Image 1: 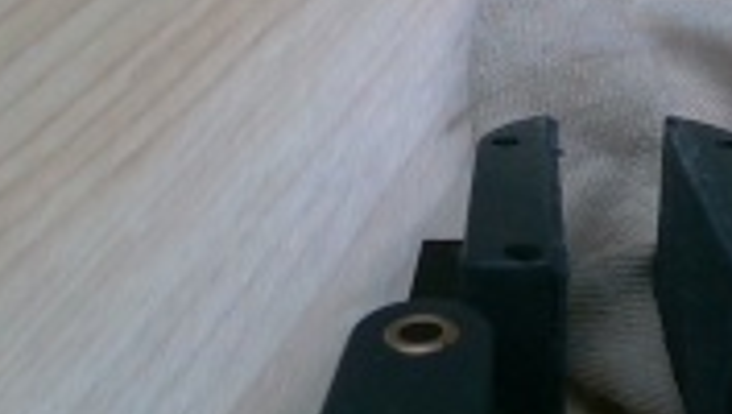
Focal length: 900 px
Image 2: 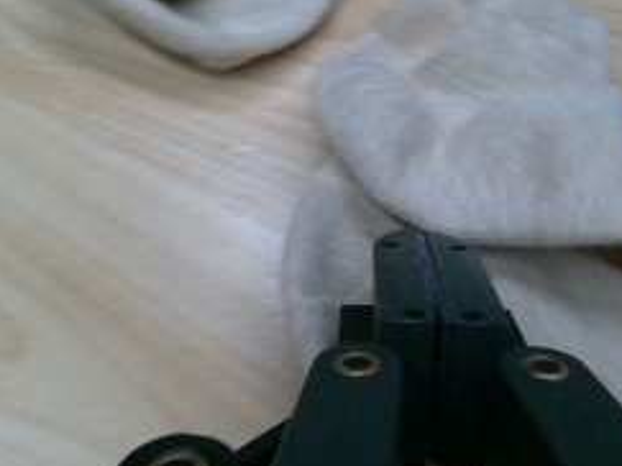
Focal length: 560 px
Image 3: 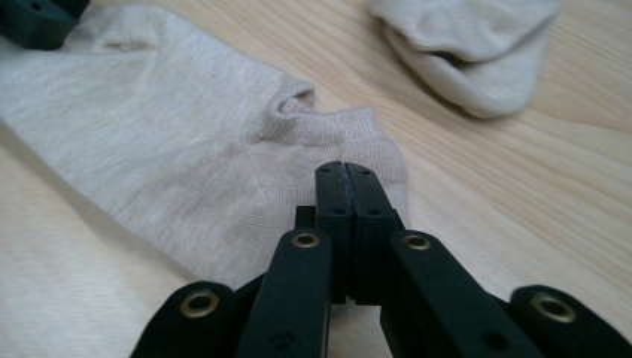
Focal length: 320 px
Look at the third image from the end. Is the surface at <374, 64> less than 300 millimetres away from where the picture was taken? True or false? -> True.
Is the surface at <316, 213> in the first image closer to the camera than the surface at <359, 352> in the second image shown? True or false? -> False.
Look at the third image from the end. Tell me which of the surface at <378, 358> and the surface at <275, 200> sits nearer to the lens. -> surface at <378, 358>
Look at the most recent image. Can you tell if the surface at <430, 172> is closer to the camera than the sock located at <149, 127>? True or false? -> False.
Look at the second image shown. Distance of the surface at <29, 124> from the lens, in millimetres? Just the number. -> 142
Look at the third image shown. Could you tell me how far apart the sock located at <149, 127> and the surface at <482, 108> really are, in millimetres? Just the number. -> 126
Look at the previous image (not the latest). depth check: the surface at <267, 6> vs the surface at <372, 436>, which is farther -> surface at <267, 6>
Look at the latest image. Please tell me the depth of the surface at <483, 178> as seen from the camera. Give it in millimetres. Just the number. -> 126
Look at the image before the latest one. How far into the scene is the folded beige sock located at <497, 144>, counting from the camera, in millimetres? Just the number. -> 115
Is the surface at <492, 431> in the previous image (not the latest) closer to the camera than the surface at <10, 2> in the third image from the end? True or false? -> True.
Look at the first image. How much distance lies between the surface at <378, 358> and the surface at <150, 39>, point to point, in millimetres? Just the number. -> 82
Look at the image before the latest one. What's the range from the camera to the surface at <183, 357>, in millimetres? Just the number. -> 111
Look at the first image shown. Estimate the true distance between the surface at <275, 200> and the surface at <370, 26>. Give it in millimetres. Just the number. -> 29
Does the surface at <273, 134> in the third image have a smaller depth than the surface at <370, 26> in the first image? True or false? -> True.
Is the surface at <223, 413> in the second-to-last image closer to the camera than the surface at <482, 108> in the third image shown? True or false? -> True.
